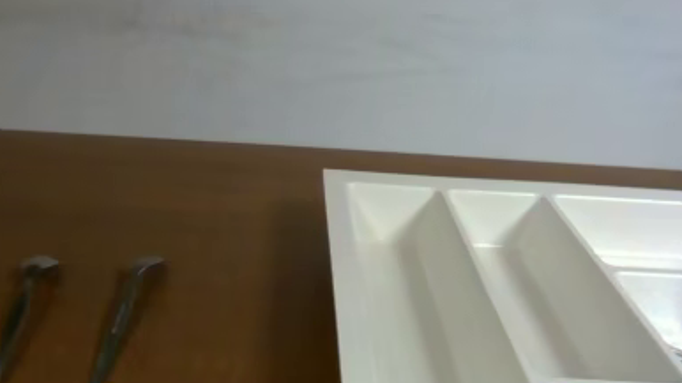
Relative to the camera, is the spot at pixel column 550, row 147 farther off than the spot at pixel column 92, row 195? Return a boolean.
Answer:
true
Which one is closer up, the spot at pixel column 548, row 41 or the spot at pixel column 113, row 179?
Answer:
spot at pixel column 113, row 179
Of the spot at pixel column 135, row 359 and the spot at pixel column 143, row 133, which one is farther from the camera?
Answer:
spot at pixel column 143, row 133
What distance is the spot at pixel column 145, row 299 from the camera at (inches)? Digits only.
Answer:
14.8
